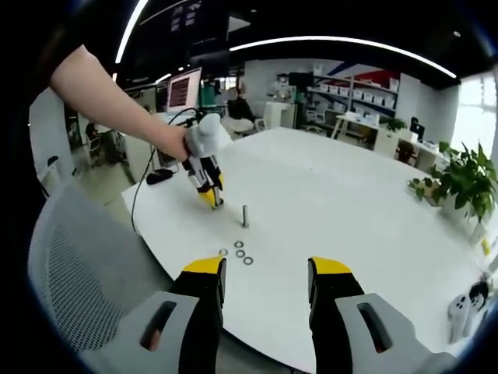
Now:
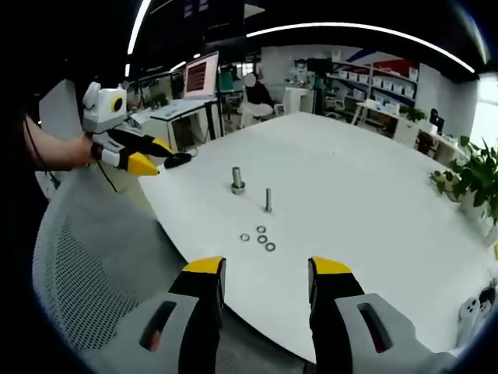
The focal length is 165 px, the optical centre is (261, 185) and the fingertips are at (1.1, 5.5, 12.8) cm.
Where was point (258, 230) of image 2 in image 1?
[236, 245]
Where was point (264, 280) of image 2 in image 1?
[245, 293]
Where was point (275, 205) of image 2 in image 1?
[252, 221]
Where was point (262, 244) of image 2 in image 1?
[240, 258]
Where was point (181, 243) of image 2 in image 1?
[164, 257]
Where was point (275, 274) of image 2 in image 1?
[255, 286]
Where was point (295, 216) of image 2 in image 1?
[272, 231]
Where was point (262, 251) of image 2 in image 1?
[240, 265]
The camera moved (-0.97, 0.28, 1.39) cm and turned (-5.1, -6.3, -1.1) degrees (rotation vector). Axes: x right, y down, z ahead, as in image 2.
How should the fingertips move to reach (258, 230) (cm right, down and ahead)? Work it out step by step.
In image 1: (236, 245)
Lens distortion: small
With the camera's turn undone = (236, 245) rotated by (5.1, 6.3, 1.1) degrees = (254, 228)
Parallax in x = 254 - 258 = -4 px, too small to triangulate
Depth: about 31.6 cm
Right of the camera: about -0.6 cm
Down from the camera: about 8.8 cm
Offset = (right, down, depth) - fingertips = (-0.6, 8.8, 31.6) - (1.1, 5.5, 12.8) = (-1.7, 3.3, 18.8) cm
Is that point where the fingertips would close? no
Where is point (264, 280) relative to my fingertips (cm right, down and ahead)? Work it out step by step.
In image 1: (245, 293)
Lens distortion: too large to triangulate
Depth: about 23.3 cm
Right of the camera: about 0.6 cm
Down from the camera: about 15.2 cm
Offset = (right, down, depth) - fingertips = (0.6, 15.2, 23.3) - (1.1, 5.5, 12.8) = (-0.5, 9.7, 10.5) cm
Is that point where the fingertips would close? no
